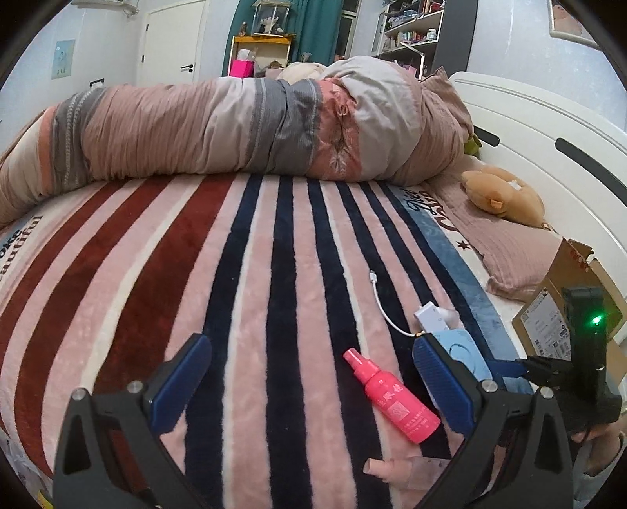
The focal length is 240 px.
Question: When you look at this photo, can you tell me which of the two, the plush toy at (501, 195) or point (285, 416), is positioned farther away from the camera that took it? Tell me briefly.
Answer: The plush toy at (501, 195), by depth.

Question: Now find how far the plush toy at (501, 195) is from the rolled quilt at (234, 129). Tell me briefly.
Answer: Straight line: 24.1 inches.

Question: Which lies at a shorter distance from the camera: the pink bottle at (392, 396) or the rolled quilt at (234, 129)? Tell me briefly.
Answer: It looks like the pink bottle is nearer.

Question: Which is further into the scene, point (453, 230) or point (171, 133)? Tell me briefly.
Answer: I'd go with point (453, 230).

Question: How much farther than point (484, 352) is point (281, 82) from the camera? Tell me briefly.
Answer: My estimate is 8.4 inches.

Question: Compute the depth of point (397, 281) in camera coordinates. Tell me briefly.
Answer: Maybe 13.2 inches.

Question: what depth is point (448, 359) at
Tell me briefly.
Answer: Point (448, 359) sits about 3.3 inches away.

